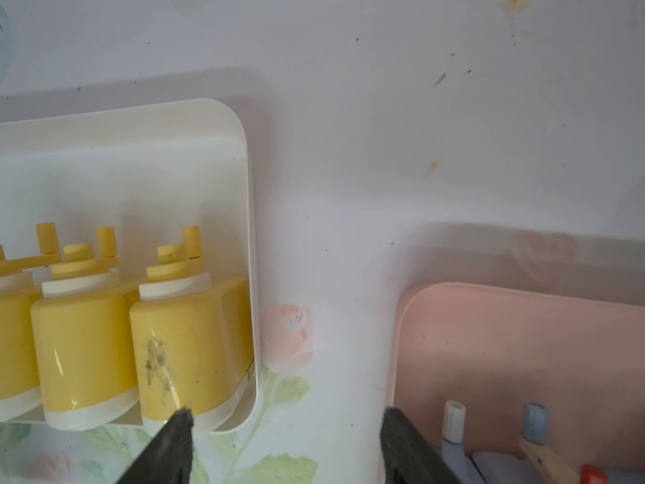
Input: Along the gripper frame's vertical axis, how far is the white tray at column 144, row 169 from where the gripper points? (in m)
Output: 0.029 m up
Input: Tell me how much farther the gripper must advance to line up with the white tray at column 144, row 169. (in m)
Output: 0.165 m
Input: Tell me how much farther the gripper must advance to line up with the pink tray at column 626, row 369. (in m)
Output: 0.080 m
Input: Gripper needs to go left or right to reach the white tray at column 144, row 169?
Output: Left
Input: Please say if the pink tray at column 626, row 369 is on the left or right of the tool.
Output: Right
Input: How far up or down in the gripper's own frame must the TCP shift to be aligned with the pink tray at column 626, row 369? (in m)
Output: 0.064 m down
